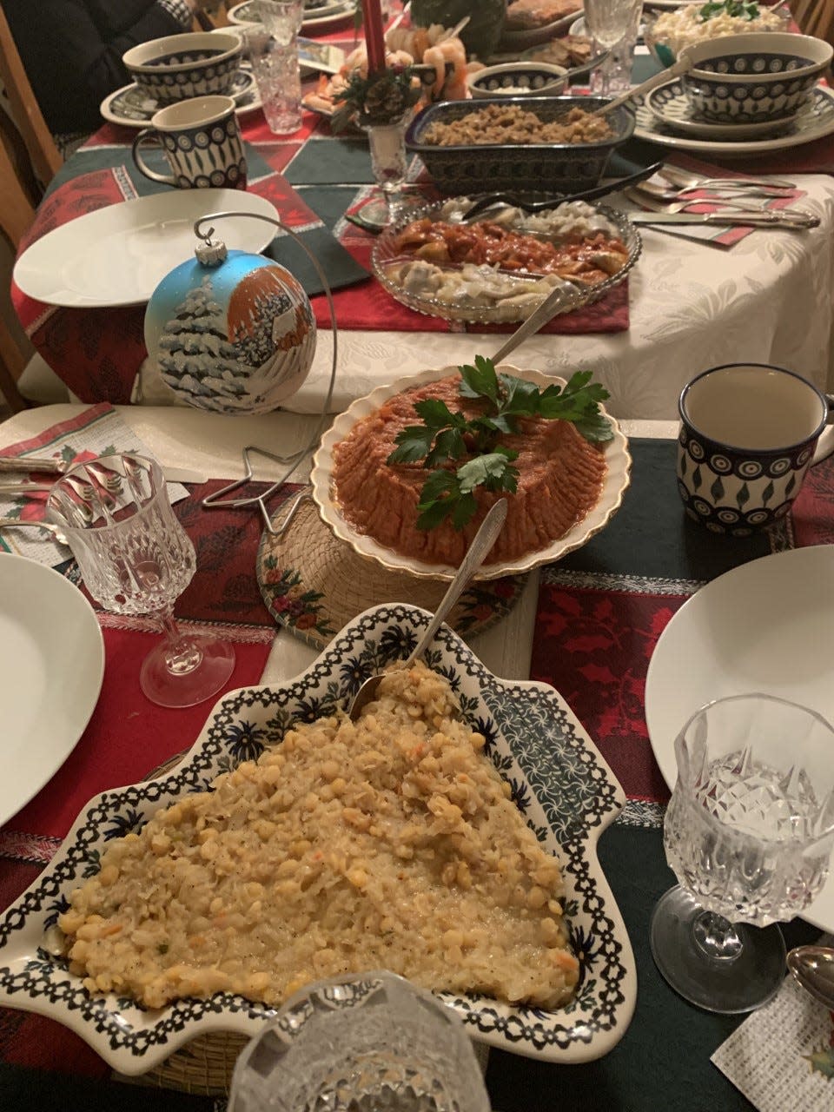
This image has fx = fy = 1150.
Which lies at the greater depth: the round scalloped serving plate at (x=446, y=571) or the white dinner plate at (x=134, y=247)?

the white dinner plate

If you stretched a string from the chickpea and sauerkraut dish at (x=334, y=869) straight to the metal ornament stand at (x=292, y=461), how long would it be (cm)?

approx. 38.4 centimetres

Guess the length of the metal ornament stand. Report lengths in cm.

approx. 23.1 centimetres

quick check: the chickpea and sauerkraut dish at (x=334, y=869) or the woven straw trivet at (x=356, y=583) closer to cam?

the chickpea and sauerkraut dish

